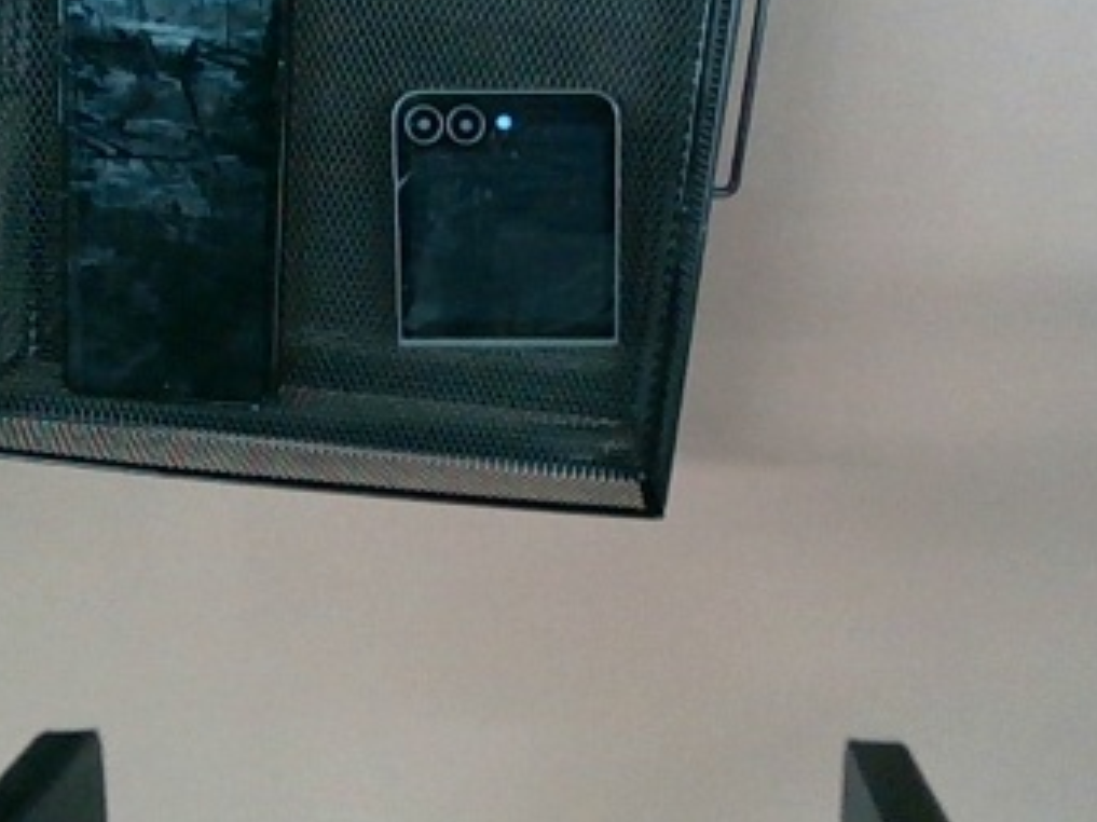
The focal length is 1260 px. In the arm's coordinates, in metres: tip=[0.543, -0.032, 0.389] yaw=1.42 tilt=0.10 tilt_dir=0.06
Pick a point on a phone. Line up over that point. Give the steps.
Phone: at (176, 1)
Where the gripper would land: (510, 334)
Offset right in the image ≈ -0.100 m
Offset up in the image ≈ 0.106 m
Image right, in the arm's axes = (cos(yaw), sin(yaw)) = (cos(1.42), sin(1.42)) = (0.150, 0.989)
Image up, in the arm's axes = (-sin(yaw), cos(yaw)) = (-0.989, 0.150)
Move = offset right × image right + offset up × image up = -0.100 × (0.150, 0.989) + 0.106 × (-0.989, 0.150) = (-0.120, -0.083) m
New position = tip + move = (0.543, -0.032) + (-0.120, -0.083) = (0.423, -0.115) m
Distance to move = √((-0.120)² + (-0.083)²) = 0.146 m
Already lined up (within 0.02 m)? 0.146 ≥ 0.02, so no
